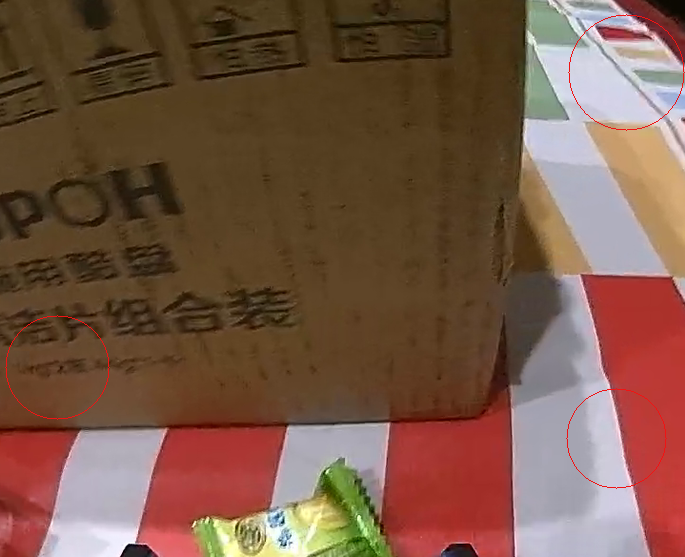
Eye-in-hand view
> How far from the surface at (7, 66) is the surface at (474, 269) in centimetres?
9.5 centimeters
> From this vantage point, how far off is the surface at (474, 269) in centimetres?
11.7 centimeters
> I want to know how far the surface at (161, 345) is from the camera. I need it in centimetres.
13.7 centimeters
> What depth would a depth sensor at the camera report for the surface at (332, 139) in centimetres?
9.6 centimeters
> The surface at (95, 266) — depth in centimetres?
11.7 centimeters
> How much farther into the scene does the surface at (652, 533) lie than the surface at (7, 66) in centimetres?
4.8 centimeters
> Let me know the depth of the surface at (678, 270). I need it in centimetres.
19.9 centimeters
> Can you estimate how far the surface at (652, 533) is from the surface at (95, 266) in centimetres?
15.3 centimeters
